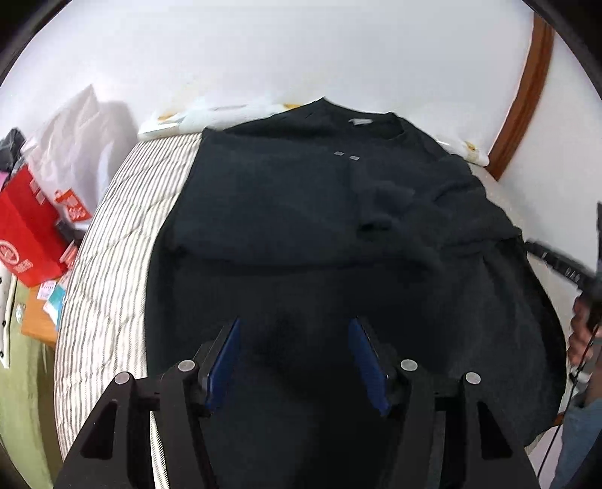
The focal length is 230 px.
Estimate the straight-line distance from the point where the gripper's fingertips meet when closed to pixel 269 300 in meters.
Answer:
0.059

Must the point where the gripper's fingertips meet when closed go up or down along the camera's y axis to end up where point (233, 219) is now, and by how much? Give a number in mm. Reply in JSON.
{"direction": "up", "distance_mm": 73}

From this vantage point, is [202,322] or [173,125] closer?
[202,322]

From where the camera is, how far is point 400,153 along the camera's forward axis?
357 millimetres

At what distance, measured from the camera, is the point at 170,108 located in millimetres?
343

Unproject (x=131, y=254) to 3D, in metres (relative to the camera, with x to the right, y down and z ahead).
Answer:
(-0.182, -0.005, 0.208)

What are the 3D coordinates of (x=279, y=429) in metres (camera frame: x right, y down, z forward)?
(-0.012, 0.122, 0.132)

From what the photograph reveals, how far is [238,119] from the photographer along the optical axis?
0.353m

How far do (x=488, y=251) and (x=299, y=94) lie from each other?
43.3 centimetres

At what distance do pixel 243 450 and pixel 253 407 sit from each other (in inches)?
1.46

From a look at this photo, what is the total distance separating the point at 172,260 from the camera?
0.642ft

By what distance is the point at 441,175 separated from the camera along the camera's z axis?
330mm

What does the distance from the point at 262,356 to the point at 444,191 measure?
0.350 meters

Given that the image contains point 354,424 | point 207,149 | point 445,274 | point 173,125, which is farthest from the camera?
point 173,125

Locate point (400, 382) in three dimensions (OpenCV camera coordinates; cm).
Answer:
(3.8, 4.5, 6.8)

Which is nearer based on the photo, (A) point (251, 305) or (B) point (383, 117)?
(A) point (251, 305)

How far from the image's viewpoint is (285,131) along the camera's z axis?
1.108 feet

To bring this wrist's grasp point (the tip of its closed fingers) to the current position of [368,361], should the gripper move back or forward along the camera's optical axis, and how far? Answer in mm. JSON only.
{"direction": "back", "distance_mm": 46}

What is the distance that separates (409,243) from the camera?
0.769 feet

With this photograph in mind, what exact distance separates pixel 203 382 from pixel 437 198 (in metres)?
0.356

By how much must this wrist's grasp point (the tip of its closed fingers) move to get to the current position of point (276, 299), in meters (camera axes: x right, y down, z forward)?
(-0.016, -0.001, 0.056)

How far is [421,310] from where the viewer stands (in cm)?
18.8

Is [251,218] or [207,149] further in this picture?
[207,149]

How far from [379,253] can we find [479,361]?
16.0 centimetres

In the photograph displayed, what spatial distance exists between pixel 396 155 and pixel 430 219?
15.6 cm

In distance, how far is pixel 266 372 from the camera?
15.5cm

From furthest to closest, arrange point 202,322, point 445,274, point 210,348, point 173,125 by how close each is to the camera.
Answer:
point 173,125 → point 445,274 → point 202,322 → point 210,348
